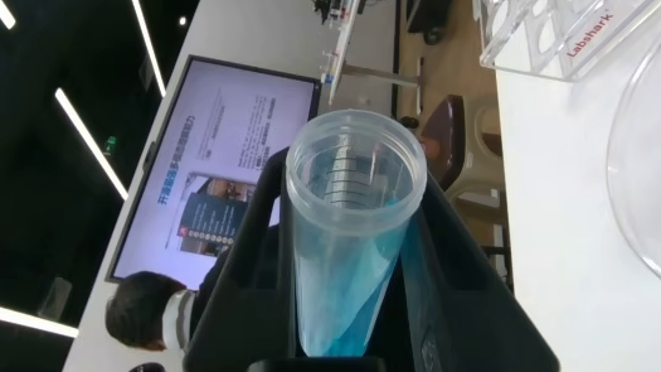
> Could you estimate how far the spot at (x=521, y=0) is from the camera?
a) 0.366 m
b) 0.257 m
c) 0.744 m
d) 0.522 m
b
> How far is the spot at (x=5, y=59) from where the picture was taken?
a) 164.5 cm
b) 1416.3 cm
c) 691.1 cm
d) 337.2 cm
d
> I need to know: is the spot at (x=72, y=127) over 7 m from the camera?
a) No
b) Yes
a
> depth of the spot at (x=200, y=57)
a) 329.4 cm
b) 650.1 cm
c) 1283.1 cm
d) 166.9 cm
a
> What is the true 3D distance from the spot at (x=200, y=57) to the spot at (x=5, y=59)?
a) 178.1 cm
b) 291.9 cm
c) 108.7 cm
a
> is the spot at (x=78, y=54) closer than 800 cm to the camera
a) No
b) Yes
b
